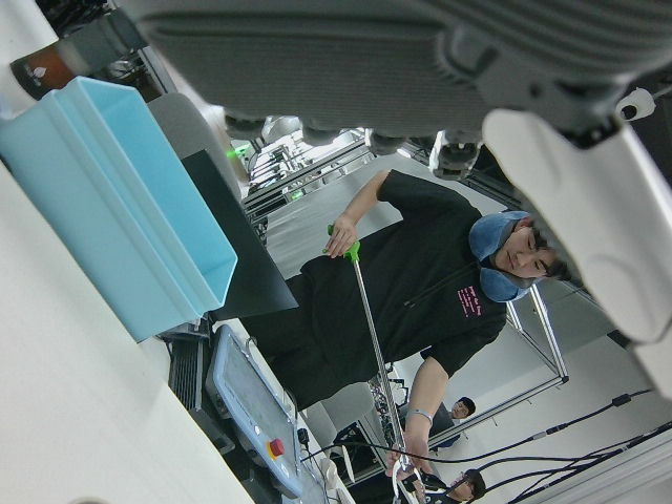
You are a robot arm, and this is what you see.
Need the farther of point column 198, row 48 and point column 479, row 223 from the camera. Point column 479, row 223.
Estimate how far from the lens point column 125, row 234 is. I need it in millimeters. It's roughly 589 mm from the lens.
How far away does point column 373, row 78 sit from the point where this was shot in millimeters? That's 80 mm.
